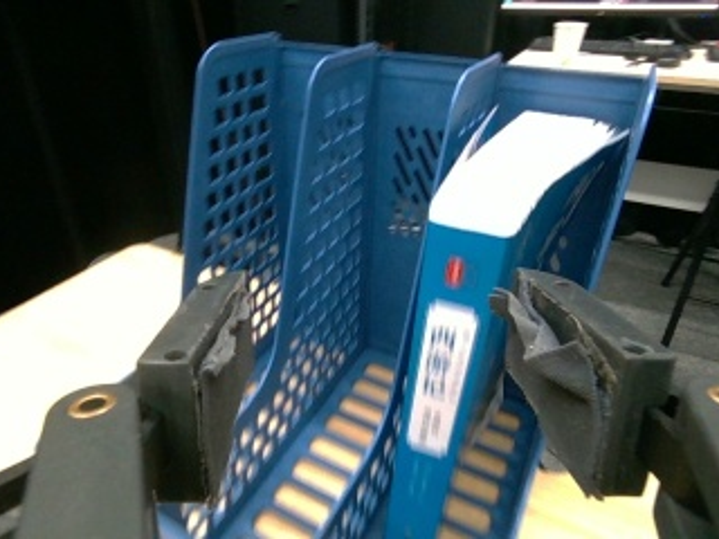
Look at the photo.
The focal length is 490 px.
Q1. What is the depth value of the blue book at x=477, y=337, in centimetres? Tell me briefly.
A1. About 20.1 centimeters.

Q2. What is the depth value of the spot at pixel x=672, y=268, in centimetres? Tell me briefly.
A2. About 176.7 centimeters.

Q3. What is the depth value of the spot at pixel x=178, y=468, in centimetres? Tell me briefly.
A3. About 7.2 centimeters.

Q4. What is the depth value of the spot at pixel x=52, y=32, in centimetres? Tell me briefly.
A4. About 121.3 centimeters.

